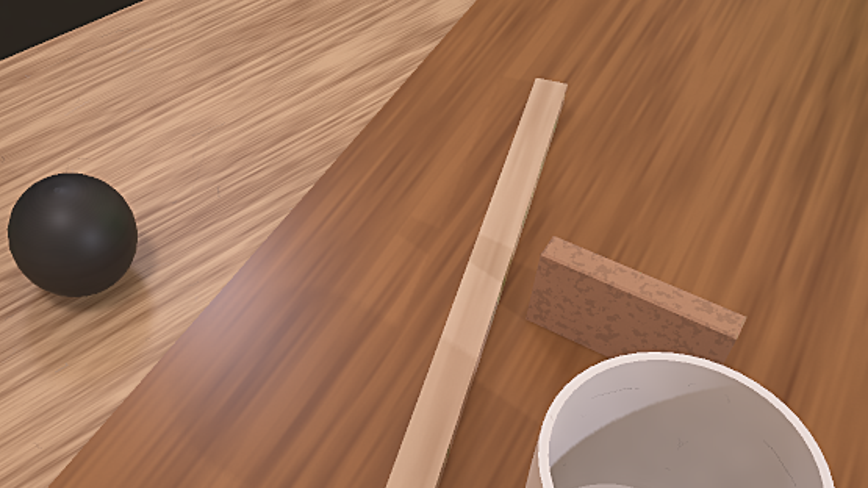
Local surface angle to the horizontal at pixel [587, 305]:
90°
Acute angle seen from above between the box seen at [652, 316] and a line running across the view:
29°
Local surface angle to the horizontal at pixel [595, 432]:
88°
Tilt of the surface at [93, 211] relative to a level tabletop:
37°
